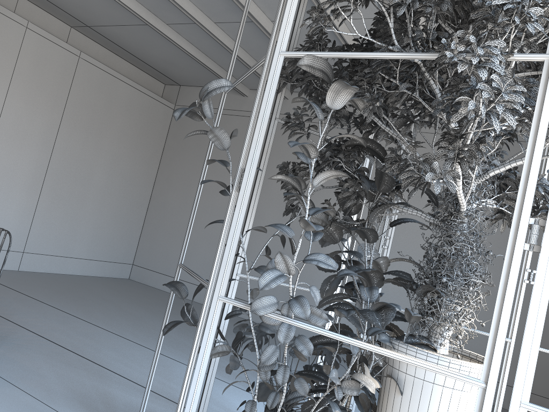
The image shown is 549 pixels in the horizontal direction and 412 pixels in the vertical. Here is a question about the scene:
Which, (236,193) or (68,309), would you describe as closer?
(236,193)

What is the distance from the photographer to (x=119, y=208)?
31.3 feet

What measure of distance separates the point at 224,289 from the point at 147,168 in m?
8.39

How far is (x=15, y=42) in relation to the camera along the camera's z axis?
23.7ft

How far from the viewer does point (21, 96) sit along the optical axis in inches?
293

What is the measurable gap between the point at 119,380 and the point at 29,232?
4928 mm

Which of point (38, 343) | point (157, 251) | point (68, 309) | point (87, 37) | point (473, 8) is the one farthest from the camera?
point (157, 251)

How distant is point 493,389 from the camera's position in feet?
4.93

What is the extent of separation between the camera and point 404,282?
2.71 m

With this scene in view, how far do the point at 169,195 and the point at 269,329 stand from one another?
26.2ft

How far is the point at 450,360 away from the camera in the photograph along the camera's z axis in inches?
87.1

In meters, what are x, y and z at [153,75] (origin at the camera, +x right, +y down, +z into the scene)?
(-2.61, -2.79, 10.21)

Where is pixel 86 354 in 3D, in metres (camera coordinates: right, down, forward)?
(-1.76, 1.40, 4.46)

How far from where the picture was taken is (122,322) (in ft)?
20.0

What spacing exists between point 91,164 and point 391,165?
7758 millimetres

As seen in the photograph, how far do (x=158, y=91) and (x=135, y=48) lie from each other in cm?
179

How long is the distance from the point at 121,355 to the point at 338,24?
14.7 feet

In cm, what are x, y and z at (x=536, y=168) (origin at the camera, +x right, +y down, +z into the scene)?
(86, -12, 156)

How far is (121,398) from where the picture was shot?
3.63m

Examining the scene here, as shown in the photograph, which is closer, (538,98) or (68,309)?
(538,98)

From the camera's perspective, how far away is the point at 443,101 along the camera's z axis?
7.90ft

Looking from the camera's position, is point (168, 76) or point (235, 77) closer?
point (235, 77)

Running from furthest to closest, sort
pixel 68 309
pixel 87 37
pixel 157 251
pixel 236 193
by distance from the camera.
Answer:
pixel 157 251 > pixel 87 37 > pixel 68 309 > pixel 236 193
